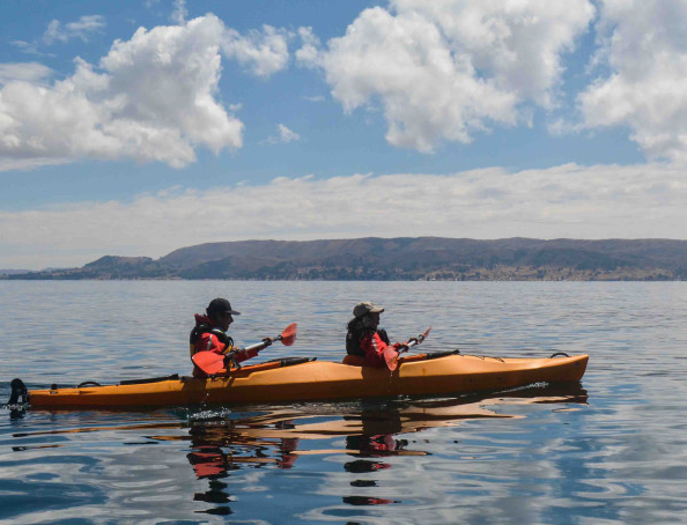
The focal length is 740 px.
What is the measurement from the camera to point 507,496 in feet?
25.6

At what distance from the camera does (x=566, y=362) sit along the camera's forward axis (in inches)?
675

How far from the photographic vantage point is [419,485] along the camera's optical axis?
8383mm

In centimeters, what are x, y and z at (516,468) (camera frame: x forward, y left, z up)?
(910, -217, -259)

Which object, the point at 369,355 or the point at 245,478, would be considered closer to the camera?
the point at 245,478

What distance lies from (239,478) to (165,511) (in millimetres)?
1516

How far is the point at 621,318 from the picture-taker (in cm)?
4599

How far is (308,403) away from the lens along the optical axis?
14532 mm

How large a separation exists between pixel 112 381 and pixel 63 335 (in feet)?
53.9

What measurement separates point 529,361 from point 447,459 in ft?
26.1

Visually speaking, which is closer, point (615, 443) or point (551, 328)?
point (615, 443)

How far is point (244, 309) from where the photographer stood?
64383 millimetres

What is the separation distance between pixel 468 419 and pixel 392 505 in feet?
19.2

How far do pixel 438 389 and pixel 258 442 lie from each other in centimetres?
576

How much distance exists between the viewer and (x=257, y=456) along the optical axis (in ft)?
33.0

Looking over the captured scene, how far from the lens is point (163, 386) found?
13.9 metres

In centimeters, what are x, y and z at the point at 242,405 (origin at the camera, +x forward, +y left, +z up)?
(1423, 195, -277)

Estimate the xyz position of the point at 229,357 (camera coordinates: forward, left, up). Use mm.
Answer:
(14091, 2166, -1832)

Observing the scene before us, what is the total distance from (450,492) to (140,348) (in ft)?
70.3

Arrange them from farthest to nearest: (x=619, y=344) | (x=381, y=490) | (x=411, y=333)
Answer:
(x=411, y=333)
(x=619, y=344)
(x=381, y=490)

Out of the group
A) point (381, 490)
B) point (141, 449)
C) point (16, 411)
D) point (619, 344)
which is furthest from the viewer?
point (619, 344)

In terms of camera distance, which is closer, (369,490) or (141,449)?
(369,490)

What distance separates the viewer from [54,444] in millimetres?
10944
